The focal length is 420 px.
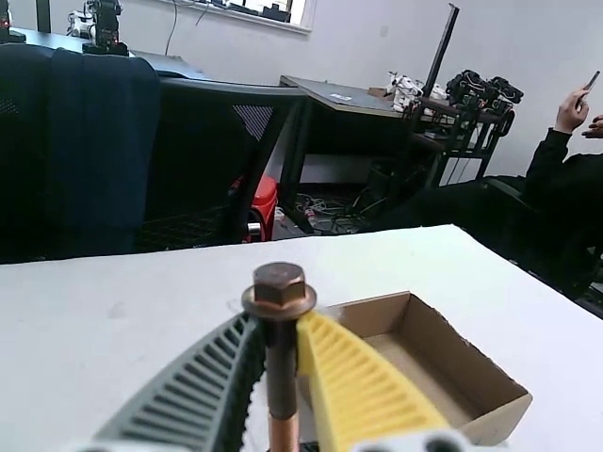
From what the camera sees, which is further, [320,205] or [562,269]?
[320,205]

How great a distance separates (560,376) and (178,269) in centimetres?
43.9

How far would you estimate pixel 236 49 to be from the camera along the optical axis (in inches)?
98.85

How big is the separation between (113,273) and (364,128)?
265.0cm

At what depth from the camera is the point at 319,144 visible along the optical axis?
2853 mm

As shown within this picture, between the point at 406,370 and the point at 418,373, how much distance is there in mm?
12

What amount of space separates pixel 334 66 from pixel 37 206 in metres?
2.59

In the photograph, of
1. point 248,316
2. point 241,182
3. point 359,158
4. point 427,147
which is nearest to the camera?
point 248,316

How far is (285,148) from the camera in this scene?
2871 mm

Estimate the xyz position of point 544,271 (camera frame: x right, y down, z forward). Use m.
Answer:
(0.986, 0.179, 1.740)

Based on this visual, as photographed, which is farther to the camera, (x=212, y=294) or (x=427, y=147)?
(x=427, y=147)

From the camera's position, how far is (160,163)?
652 mm

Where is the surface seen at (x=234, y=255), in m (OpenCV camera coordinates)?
(-0.088, 0.036, 0.550)

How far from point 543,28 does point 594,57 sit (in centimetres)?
36.7

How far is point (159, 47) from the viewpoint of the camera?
7.656ft

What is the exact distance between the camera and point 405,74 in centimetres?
313.6

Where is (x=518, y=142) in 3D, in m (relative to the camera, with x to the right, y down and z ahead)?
(1.356, -0.533, 2.675)

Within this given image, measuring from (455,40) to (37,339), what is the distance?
3240mm

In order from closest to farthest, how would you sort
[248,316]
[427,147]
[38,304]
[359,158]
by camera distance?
[248,316] → [38,304] → [427,147] → [359,158]

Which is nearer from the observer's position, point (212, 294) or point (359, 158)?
point (212, 294)

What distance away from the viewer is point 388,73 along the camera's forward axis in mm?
3074

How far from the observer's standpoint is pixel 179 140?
25.23 inches

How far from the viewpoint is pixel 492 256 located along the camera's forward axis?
2.331 feet
